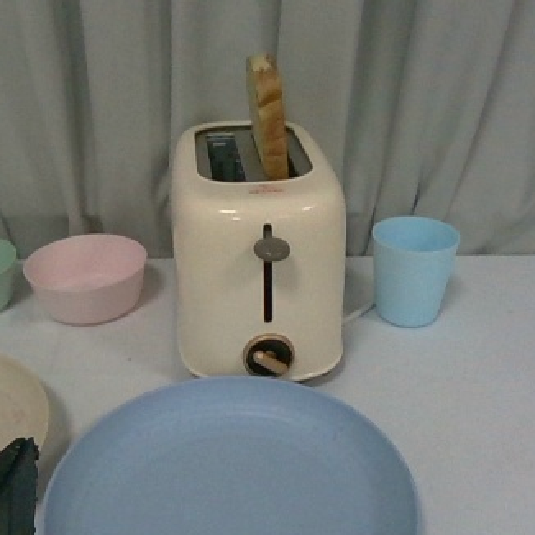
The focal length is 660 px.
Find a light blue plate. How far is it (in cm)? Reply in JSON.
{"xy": [232, 521], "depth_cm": 40.7}
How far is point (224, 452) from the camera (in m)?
0.46
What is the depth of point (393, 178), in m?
0.65
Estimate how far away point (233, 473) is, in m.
0.44
